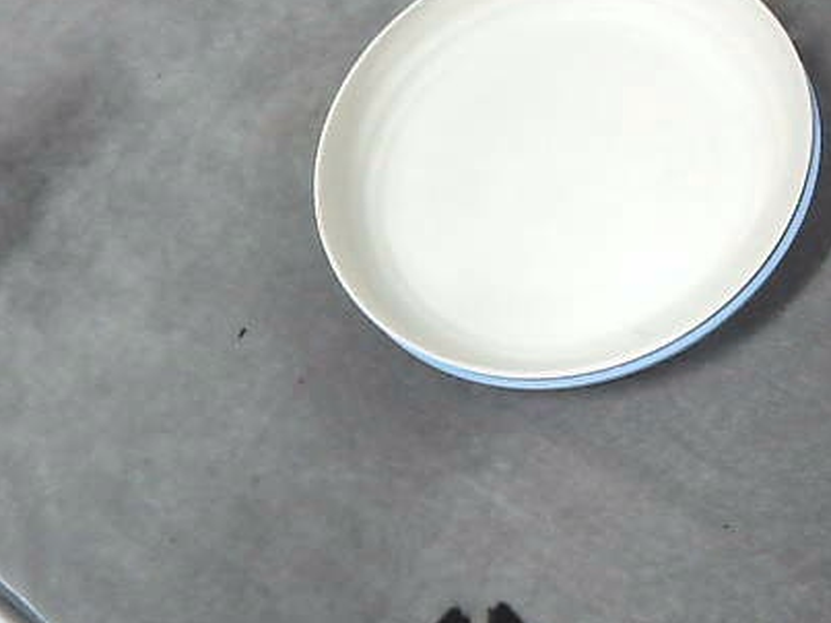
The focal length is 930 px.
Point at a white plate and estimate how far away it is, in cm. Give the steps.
Position in the image: (566, 155)
Endpoints: (335, 272), (799, 56)
Size in pixels = √((799 - 335)² + (272 - 56)²) = 512 px
Actual size ≈ 20.2 cm
Depth = focal length × actual size / size in pixels = 930 × 20.2 / 512 = 36.7 cm
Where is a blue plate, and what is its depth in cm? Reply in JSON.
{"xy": [796, 217], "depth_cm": 33.9}
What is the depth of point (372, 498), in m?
0.381
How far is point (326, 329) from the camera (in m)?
0.420
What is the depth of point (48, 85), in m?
0.538
